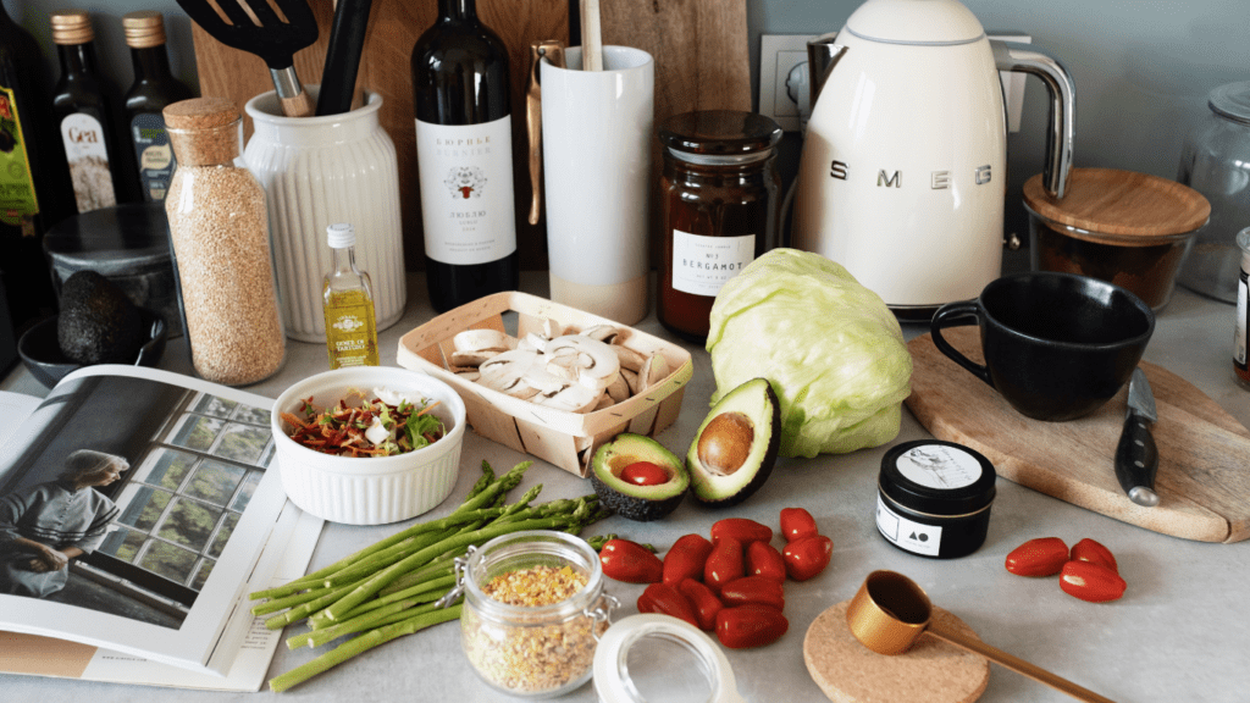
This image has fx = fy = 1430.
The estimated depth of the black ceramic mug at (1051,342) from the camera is 865 mm.
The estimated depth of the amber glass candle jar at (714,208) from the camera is 985 mm.
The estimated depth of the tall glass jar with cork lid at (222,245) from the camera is 940 mm.
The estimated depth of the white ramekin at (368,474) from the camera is 827 mm.
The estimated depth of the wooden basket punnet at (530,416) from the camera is 872 mm.
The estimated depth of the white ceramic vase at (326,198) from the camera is 997 mm.
